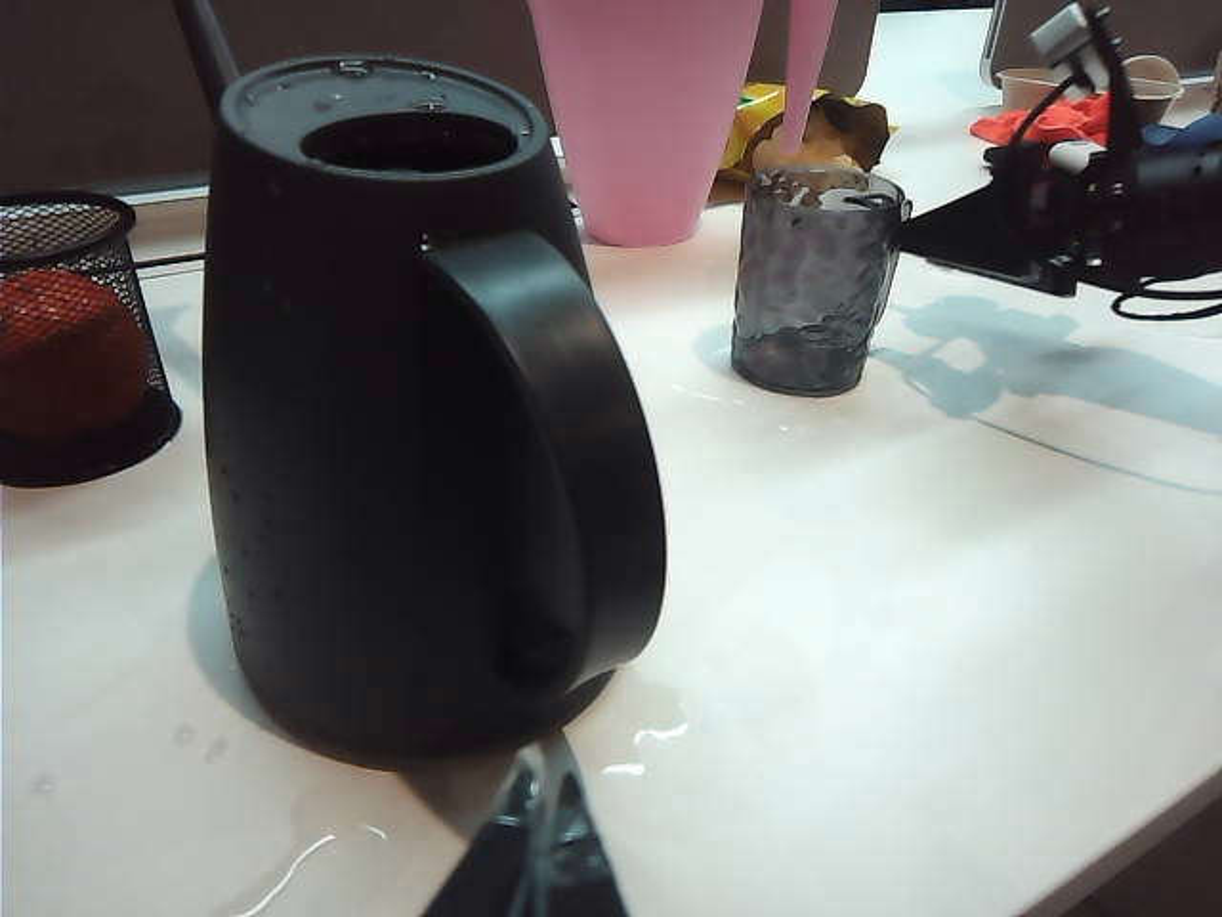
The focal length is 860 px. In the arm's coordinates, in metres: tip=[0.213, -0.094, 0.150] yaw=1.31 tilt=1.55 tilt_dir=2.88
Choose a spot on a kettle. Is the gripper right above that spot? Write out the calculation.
Kettle: pixel (392, 411)
Where the gripper would land: below the picture
Error right in the picture ≈ -0.047 m
Error up in the picture ≈ 0.119 m
Picture right, in the arm's axes = (cos(yaw), sin(yaw)) = (cos(1.31), sin(1.31)) = (0.258, 0.966)
Picture up, in the arm's axes = (-sin(yaw), cos(yaw)) = (-0.966, 0.258)
Move = error right × picture right + error up × picture up = -0.047 × (0.258, 0.966) + 0.119 × (-0.966, 0.258) = (-0.127, -0.015) m
New position = tip + move = (0.213, -0.094) + (-0.127, -0.015) = (0.086, -0.109) m
Length of the move = √((-0.127)² + (-0.015)²) = 0.128 m
Lined up (within 0.02 m)? 0.128 ≥ 0.02, so no
